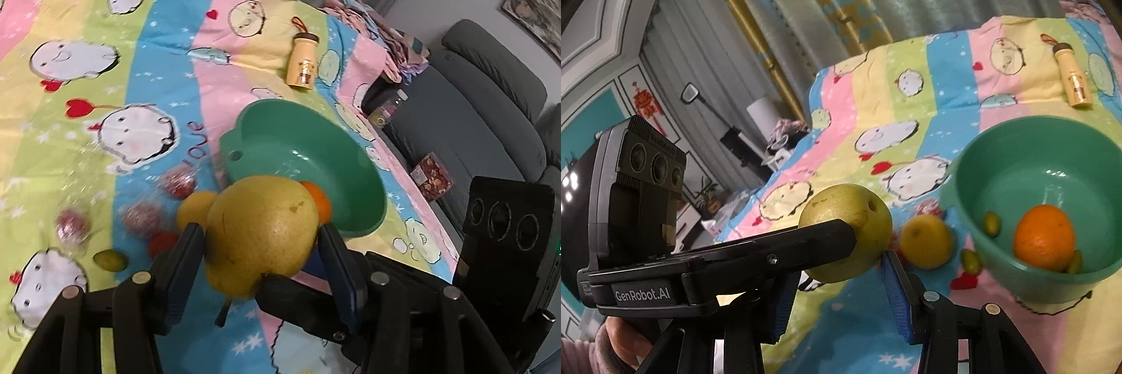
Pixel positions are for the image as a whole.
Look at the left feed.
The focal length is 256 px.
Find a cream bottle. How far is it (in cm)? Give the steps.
Pixel: (302, 61)
Opposite edges: (290, 52), (317, 55)
Size in the image = √((317 - 290)² + (55 - 52)²) = 27 px
True size ≈ 6.4 cm
Distance = focal length × true size / size in the image = 256 × 6.4 / 27 = 60.7 cm
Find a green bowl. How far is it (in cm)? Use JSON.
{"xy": [297, 142], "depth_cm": 38.2}
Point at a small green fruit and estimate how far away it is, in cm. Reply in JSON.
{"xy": [111, 261], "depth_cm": 16.7}
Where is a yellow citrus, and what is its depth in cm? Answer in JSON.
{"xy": [195, 208], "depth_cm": 20.1}
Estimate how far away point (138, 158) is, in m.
0.260
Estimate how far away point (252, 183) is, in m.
0.124
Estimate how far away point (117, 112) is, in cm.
28.7
